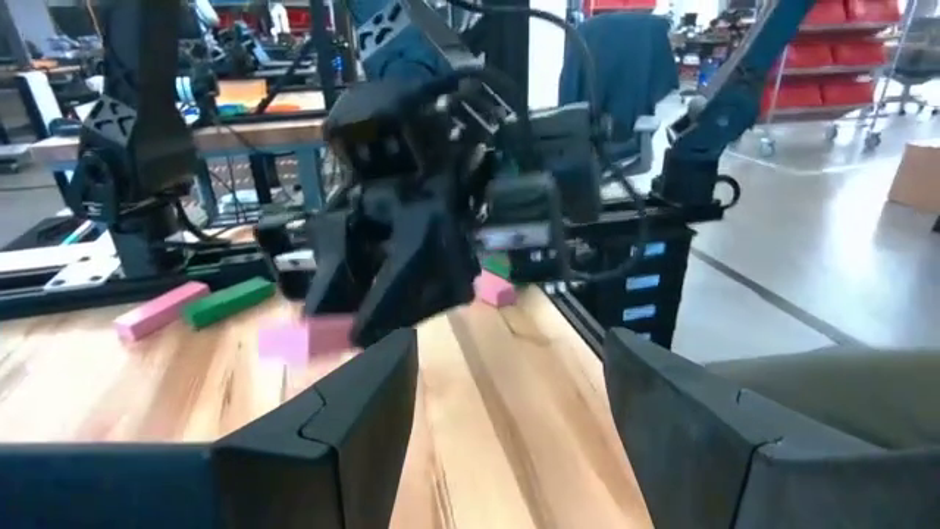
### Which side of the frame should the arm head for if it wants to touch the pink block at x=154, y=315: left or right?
left

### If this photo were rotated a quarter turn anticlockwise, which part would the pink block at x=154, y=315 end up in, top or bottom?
bottom

